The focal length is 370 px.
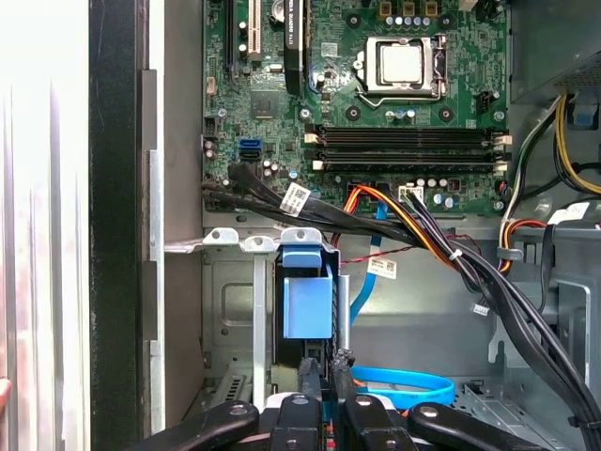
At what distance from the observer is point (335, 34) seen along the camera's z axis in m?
0.297

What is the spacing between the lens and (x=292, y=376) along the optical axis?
16.4 centimetres

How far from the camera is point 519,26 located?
0.977 feet

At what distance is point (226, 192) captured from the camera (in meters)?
0.262

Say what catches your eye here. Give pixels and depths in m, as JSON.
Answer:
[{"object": "circuit board", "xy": [376, 93], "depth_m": 0.295}, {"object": "blue bracket", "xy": [308, 300], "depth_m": 0.160}]

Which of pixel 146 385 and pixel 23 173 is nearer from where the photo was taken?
pixel 146 385

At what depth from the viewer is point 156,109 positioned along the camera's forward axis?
0.482ft

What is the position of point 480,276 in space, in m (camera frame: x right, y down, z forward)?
(0.119, 0.030, 0.244)

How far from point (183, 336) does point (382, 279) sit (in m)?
0.167

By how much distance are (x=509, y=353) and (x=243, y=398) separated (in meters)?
0.188

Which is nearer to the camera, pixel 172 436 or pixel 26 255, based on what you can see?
pixel 172 436

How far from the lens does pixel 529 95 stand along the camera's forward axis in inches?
11.45

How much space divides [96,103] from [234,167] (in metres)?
0.119

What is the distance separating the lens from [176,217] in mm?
233

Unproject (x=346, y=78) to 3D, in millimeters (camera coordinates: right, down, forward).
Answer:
(38, -122, 297)

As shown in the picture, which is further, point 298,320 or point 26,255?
point 26,255

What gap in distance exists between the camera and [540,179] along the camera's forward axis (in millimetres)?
309

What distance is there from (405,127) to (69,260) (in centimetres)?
30.2
